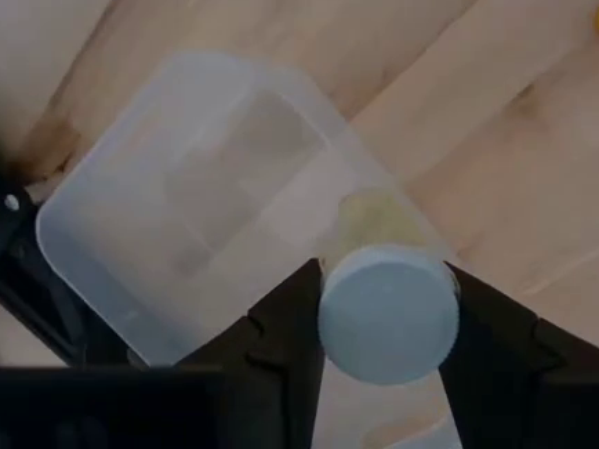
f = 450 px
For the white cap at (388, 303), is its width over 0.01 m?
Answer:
yes
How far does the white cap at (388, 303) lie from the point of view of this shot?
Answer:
Around 0.078 m.
